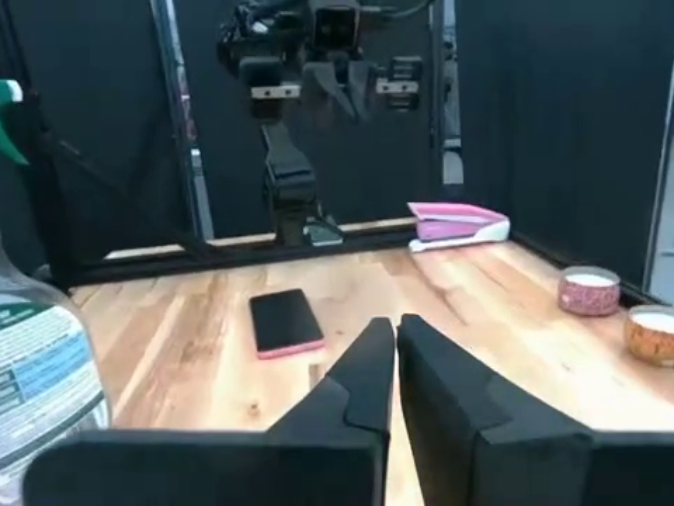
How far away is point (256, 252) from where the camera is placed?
75.9 cm

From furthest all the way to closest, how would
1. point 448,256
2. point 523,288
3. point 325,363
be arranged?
1. point 448,256
2. point 523,288
3. point 325,363

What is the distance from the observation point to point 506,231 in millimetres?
755

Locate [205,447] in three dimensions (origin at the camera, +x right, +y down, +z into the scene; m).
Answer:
(-0.010, 0.015, 0.035)

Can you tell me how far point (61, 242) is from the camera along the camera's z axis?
729 millimetres

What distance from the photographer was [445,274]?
646 mm

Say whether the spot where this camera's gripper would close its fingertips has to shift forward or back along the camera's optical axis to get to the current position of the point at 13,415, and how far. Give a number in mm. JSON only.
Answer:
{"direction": "forward", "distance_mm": 188}

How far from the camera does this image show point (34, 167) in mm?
688

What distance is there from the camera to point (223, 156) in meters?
1.398

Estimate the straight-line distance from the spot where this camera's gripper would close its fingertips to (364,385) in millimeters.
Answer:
40

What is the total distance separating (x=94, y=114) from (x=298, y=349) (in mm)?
1154

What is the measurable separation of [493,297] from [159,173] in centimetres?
115.0

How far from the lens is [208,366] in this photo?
1.540ft

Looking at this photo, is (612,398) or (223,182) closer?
(612,398)

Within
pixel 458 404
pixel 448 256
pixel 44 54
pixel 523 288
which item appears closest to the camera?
pixel 458 404

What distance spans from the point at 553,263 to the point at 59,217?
2.472 ft

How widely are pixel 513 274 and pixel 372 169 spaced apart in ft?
2.750

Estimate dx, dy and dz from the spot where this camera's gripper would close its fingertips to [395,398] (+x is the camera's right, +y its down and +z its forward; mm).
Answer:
(33, 96, 251)

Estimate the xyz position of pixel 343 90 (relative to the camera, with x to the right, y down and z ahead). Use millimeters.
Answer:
(6, -154, 433)

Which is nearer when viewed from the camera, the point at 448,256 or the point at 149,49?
the point at 448,256

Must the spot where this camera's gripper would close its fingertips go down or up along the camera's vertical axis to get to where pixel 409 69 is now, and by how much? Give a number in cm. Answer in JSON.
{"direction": "up", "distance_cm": 20.9}

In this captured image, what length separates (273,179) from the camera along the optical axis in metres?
0.711

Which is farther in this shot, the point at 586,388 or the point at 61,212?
the point at 61,212

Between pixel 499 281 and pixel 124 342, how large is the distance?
47.6 centimetres

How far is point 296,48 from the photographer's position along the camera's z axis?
0.487m

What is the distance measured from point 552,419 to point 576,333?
18.21 inches

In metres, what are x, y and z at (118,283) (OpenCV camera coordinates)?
(-0.345, 0.048, 0.727)
